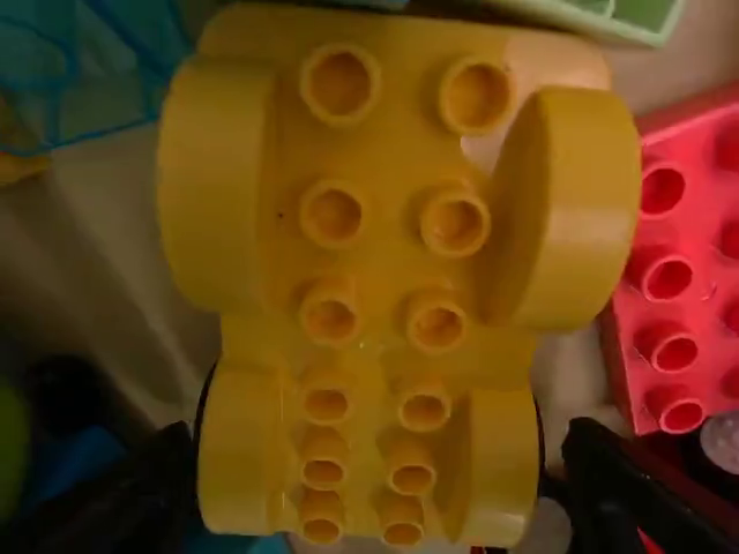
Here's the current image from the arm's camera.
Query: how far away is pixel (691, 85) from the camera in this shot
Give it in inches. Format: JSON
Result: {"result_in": 3.0}
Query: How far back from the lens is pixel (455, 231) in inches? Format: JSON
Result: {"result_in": 2.5}
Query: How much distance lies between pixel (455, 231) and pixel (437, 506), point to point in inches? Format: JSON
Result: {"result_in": 2.1}
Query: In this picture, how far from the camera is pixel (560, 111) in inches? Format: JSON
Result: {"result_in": 2.1}
